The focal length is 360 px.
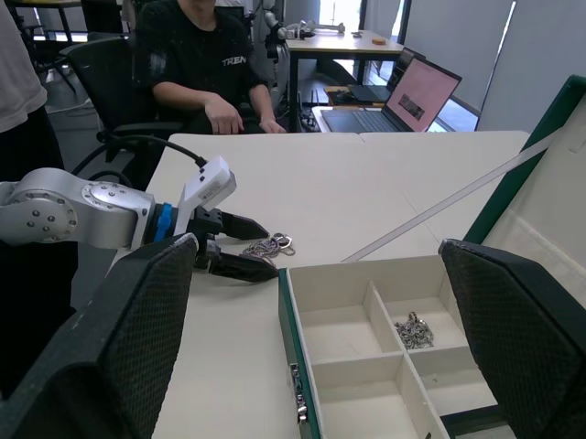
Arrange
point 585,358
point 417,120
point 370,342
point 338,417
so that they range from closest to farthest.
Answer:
point 585,358 < point 338,417 < point 370,342 < point 417,120

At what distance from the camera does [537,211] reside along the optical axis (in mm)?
289

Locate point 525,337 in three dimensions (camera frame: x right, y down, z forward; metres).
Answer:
(0.045, 0.023, 0.069)

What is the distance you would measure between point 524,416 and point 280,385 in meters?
0.241

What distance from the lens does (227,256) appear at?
1.165ft

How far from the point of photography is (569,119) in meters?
0.277

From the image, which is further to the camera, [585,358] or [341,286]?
[341,286]

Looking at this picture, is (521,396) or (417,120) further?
(417,120)

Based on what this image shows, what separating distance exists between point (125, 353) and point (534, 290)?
3.00 inches

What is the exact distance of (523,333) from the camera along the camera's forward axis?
0.069 metres

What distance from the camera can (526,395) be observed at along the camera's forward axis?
0.069 metres

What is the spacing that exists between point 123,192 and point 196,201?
75 millimetres

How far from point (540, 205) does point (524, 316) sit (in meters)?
0.270

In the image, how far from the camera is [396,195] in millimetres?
546

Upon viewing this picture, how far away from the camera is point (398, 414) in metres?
0.262

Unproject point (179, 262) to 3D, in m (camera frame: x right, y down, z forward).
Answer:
(-0.028, 0.011, 0.088)

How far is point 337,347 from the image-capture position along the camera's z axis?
1.017ft

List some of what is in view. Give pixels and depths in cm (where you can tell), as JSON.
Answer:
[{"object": "seated person", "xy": [206, 69]}, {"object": "open laptop", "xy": [412, 90], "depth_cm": 113.6}]
